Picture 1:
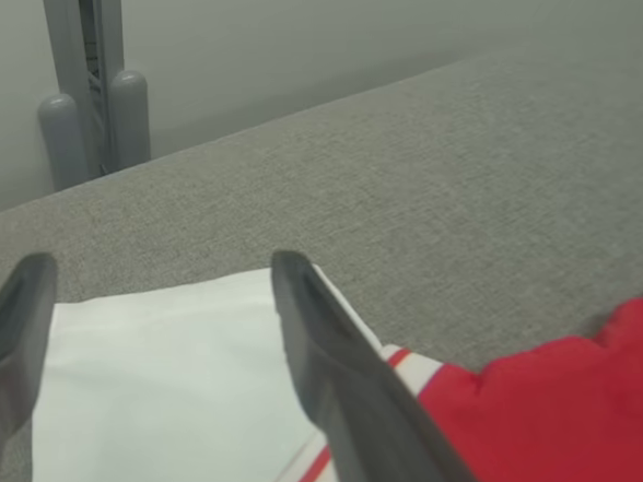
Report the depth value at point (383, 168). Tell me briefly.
Close to 295 millimetres.

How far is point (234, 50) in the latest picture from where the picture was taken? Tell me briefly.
Somewhere near 583 millimetres.

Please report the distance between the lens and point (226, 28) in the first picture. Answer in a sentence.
It's 557 millimetres away.

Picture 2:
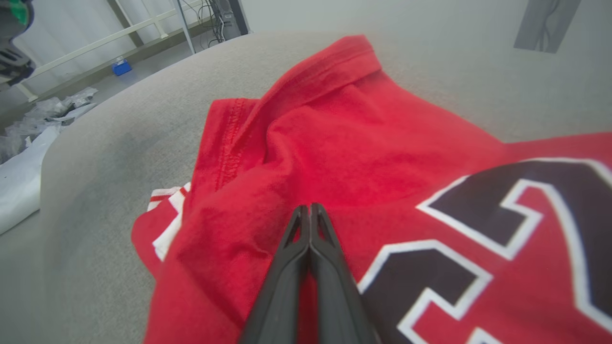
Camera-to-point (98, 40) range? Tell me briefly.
1373 millimetres, roughly.

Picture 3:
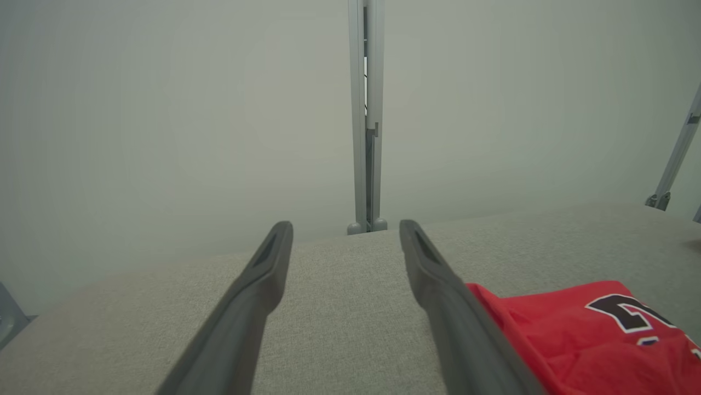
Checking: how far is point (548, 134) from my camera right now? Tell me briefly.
735 millimetres.

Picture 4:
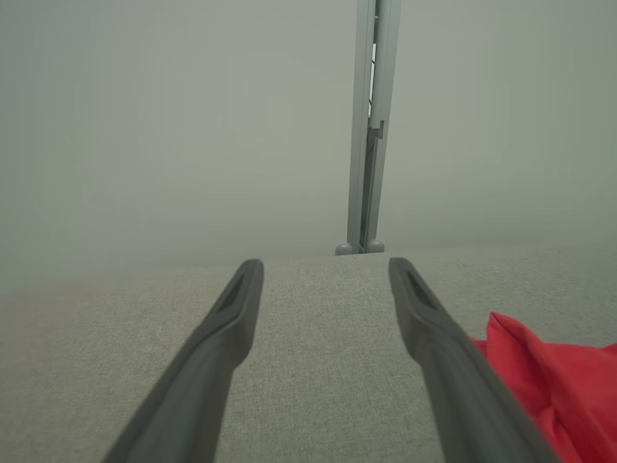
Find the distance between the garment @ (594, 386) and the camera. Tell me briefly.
Depth: 184 millimetres.

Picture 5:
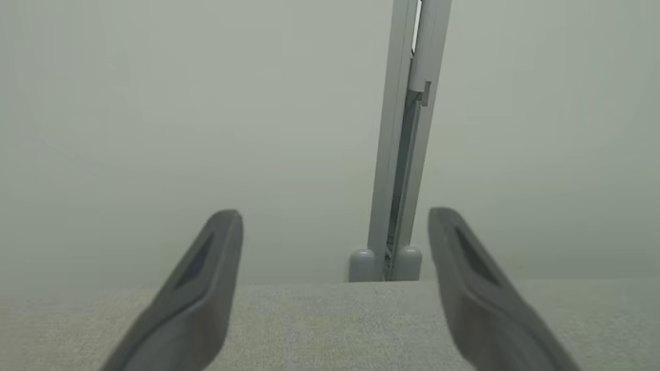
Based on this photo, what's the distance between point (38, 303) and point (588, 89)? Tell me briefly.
Somewhere around 706 millimetres.

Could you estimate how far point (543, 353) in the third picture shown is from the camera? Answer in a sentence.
Point (543, 353) in the third picture shown sits about 194 millimetres away.

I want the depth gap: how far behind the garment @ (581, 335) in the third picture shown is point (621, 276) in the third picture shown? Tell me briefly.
Approximately 108 millimetres.

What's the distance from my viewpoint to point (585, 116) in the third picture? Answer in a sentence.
The depth is 728 millimetres.

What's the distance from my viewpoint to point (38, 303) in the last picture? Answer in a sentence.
The camera is 398 millimetres from point (38, 303) in the last picture.

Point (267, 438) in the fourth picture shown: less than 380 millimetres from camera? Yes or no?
Yes.

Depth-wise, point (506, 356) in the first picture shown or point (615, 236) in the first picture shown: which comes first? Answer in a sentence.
The closer one is point (506, 356) in the first picture shown.

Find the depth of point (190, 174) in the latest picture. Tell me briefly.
Roughly 657 millimetres.

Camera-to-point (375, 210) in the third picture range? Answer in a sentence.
I'd estimate 754 millimetres.

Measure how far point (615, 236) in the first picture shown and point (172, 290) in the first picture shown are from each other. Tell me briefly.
Best guess: 205 millimetres.

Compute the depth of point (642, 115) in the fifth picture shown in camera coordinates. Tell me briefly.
667 millimetres.

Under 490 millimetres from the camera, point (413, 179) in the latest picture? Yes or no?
No.

